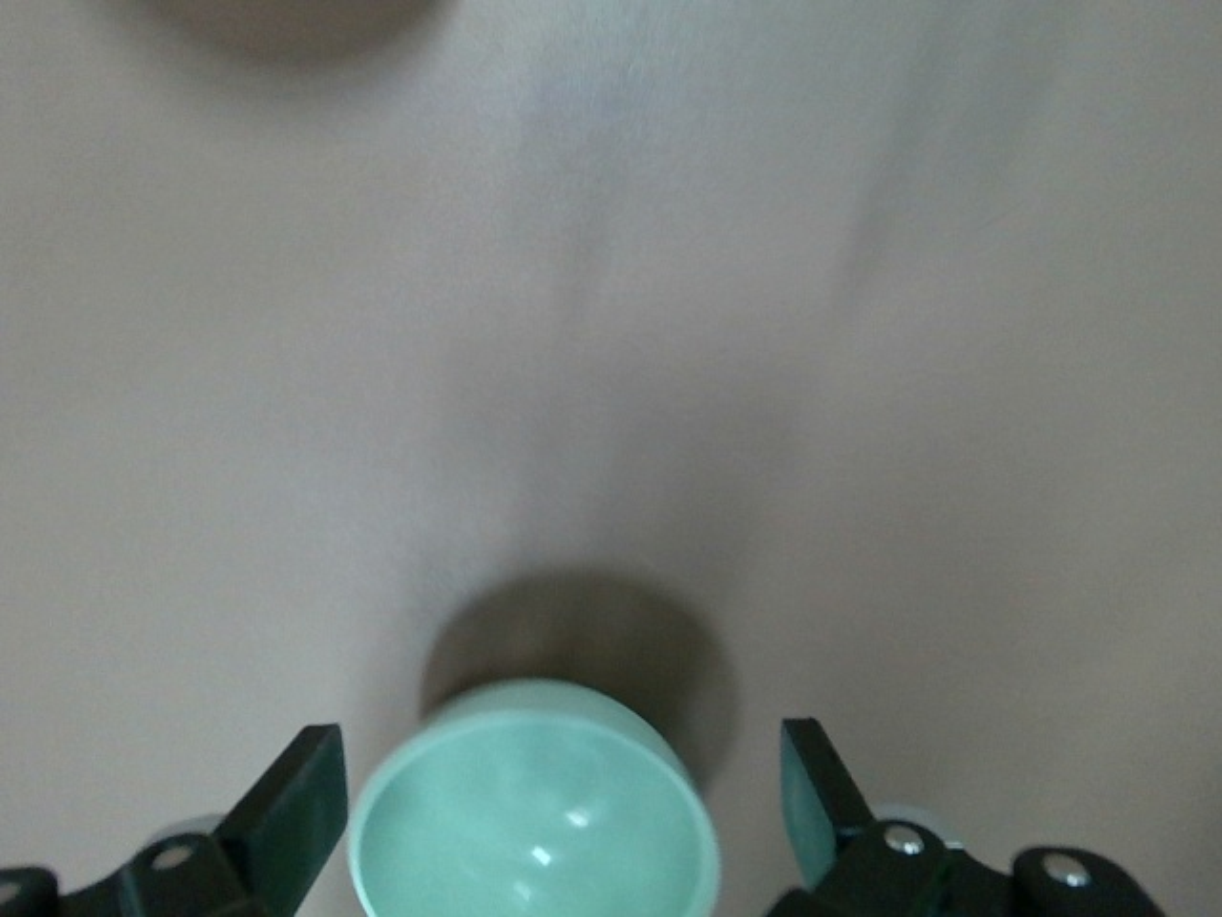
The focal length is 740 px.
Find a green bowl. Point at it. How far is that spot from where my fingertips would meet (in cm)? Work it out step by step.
Where the fingertips would meet: at (567, 730), depth ≈ 16.4 cm
Green bowl: at (541, 803), depth ≈ 29.8 cm
Forward = object depth − fingertip depth = 29.8 − 16.4 = 13.4 cm
Right of the fingertips ≈ -1.9 cm
Down from the fingertips ≈ 7.9 cm
Distance = √(forward² + right² + down²) = √(13.4² + (-1.9)² + 7.9²) = 15.7 cm
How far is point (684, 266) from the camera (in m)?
0.259
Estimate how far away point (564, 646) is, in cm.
30.6
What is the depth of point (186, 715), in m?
0.314
